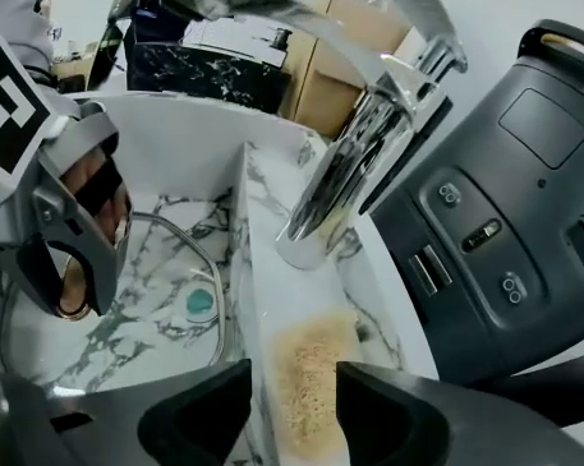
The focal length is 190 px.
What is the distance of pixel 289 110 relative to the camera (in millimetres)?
659

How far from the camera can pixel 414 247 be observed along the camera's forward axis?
0.419 m

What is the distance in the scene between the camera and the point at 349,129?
10.1 centimetres

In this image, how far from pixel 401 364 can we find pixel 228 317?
20.2cm

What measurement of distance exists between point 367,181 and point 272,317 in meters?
0.104

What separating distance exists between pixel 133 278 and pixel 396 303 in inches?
11.64

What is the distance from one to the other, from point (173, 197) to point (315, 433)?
387 millimetres

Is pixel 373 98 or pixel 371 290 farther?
pixel 371 290

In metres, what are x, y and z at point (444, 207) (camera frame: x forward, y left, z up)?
(0.370, -0.335, 0.068)

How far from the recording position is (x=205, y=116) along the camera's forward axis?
0.242 meters

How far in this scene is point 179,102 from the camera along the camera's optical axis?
0.218 meters

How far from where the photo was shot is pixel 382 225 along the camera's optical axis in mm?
521

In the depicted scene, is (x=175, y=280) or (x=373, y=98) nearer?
(x=373, y=98)

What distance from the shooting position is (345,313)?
0.475ft

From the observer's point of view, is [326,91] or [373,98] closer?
[373,98]

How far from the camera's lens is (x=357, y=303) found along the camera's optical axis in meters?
0.145

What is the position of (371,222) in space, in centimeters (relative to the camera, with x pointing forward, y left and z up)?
(17.7, -7.5, 1.1)
